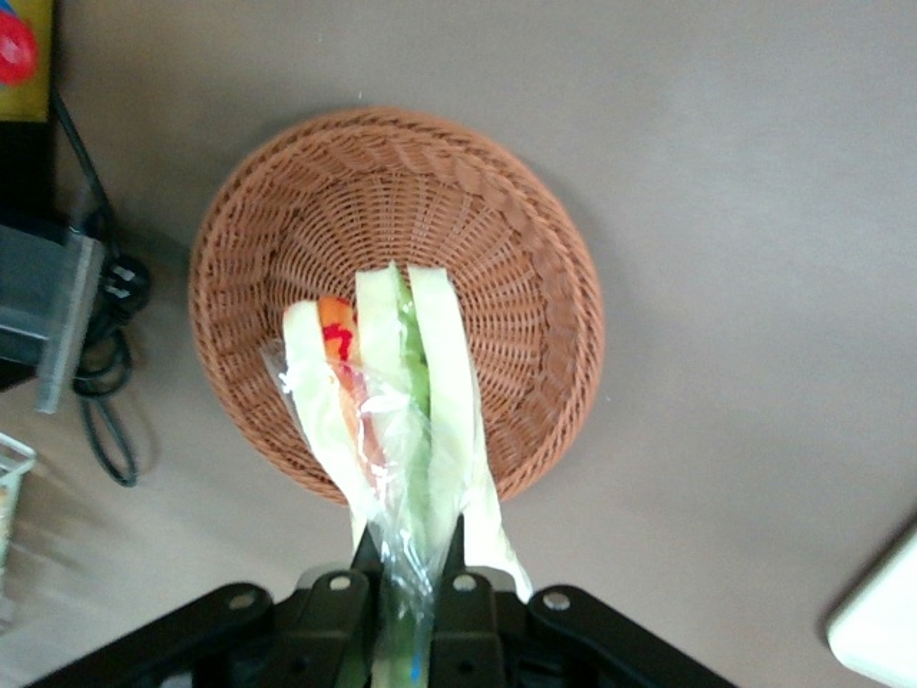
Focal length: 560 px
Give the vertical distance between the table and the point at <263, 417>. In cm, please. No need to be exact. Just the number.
4
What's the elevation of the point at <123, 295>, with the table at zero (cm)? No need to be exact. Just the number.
3
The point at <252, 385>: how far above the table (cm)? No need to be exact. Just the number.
3
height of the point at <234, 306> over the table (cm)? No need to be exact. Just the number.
3
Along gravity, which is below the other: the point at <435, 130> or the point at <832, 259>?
point at <832, 259>
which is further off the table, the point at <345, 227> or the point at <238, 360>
point at <238, 360>
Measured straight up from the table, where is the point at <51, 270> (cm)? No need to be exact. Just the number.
6
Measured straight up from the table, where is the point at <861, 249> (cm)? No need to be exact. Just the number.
0
